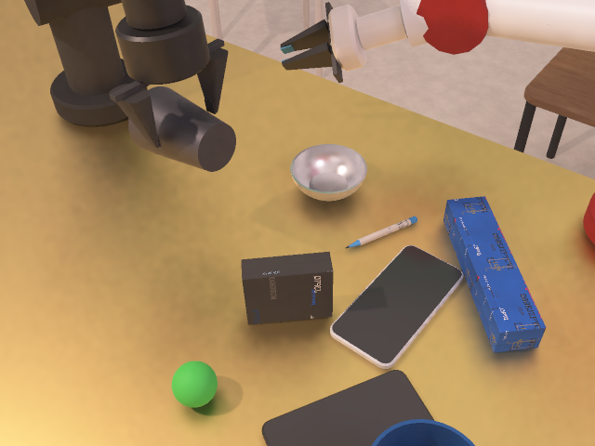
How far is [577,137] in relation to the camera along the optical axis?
2261 mm

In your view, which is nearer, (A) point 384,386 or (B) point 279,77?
(A) point 384,386

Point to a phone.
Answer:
(350, 414)

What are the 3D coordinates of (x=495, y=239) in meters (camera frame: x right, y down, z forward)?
(0.218, 0.018, 0.715)

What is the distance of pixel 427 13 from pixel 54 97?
53.9 cm

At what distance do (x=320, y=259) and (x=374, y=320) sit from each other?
90 millimetres

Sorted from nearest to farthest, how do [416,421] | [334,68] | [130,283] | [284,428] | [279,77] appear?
[416,421] < [284,428] < [130,283] < [334,68] < [279,77]

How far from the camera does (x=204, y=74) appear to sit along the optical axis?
65.4 cm

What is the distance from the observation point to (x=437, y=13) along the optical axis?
0.75 meters

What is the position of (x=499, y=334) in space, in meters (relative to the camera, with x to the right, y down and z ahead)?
(0.197, 0.109, 0.631)

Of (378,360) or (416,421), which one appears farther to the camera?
(378,360)

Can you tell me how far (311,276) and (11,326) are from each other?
1.076 feet

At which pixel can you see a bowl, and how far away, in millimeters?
[328,171], 852 millimeters

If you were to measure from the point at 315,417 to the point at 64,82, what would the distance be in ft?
2.12

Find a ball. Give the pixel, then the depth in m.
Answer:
[194,384], 0.593 m

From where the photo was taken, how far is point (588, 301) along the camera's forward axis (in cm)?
69.6

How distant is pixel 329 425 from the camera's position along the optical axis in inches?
23.40

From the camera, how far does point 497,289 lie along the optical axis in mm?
665

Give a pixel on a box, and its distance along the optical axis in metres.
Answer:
(287,287), 0.649 metres

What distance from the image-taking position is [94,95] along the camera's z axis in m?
0.94

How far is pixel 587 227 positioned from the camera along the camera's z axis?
0.76 m
